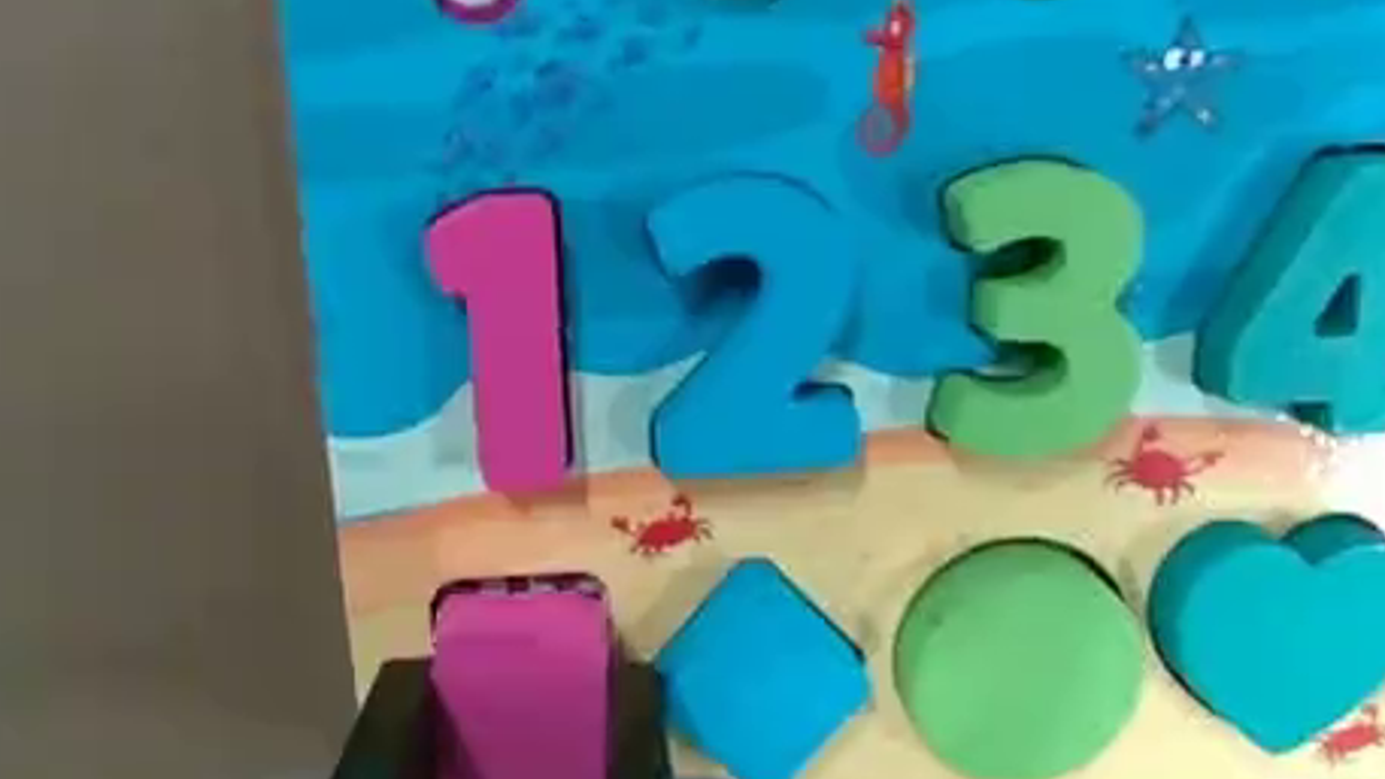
> the green circle, width
A. 9.6 centimetres
B. 5.8 centimetres
C. 3.5 centimetres
C.
> What is the distance between the camera and the blue diamond?
A. 16.5 centimetres
B. 30.9 centimetres
C. 58.0 centimetres
D. 109.0 centimetres
A.
> Tell me the distance from the camera to the teal heart.
A. 38.7 centimetres
B. 10.9 centimetres
C. 25.4 centimetres
D. 16.6 centimetres
D.
> dist the blue diamond @ x=762, y=668 to the teal heart @ x=1280, y=628?
A. 7.5 centimetres
B. 69.0 centimetres
C. 15.7 centimetres
D. 32.9 centimetres
A.
